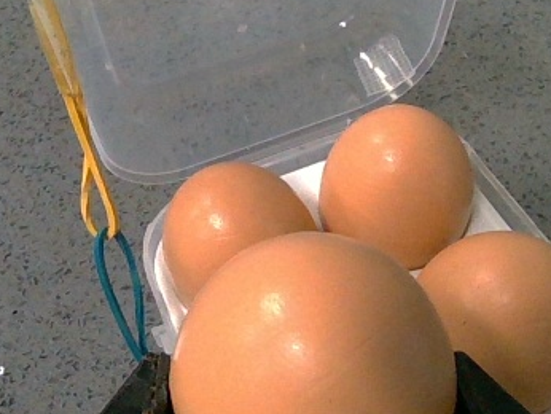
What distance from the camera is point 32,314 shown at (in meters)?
0.205

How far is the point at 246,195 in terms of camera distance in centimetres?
15.2

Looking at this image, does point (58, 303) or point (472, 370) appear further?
point (58, 303)

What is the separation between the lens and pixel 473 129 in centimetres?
24.6

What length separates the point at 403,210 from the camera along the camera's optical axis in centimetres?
16.1

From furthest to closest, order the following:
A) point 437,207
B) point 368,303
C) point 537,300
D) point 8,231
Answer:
point 8,231 > point 437,207 > point 537,300 > point 368,303

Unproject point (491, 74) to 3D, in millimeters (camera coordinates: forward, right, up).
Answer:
(264, 87, 54)

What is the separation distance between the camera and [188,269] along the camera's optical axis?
15.3 centimetres

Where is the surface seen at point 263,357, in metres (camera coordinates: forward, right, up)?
(0.078, -0.002, -0.019)

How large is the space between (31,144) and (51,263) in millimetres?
63

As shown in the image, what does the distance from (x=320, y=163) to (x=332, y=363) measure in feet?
0.383

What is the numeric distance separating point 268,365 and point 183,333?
1.6 centimetres

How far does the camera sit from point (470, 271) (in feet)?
0.456

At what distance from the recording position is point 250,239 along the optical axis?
0.149m

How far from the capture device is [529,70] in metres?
0.264

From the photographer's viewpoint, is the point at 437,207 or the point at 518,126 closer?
the point at 437,207

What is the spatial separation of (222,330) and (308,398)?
0.047 feet

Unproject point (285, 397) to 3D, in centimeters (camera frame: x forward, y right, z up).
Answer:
(7.6, 0.1, -2.3)

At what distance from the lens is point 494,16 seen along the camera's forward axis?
0.288 meters

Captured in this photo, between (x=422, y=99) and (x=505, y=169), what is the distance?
0.150ft

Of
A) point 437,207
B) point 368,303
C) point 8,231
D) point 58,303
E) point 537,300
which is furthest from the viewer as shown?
point 8,231

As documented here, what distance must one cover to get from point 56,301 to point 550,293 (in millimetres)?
150

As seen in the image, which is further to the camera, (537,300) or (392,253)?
(392,253)
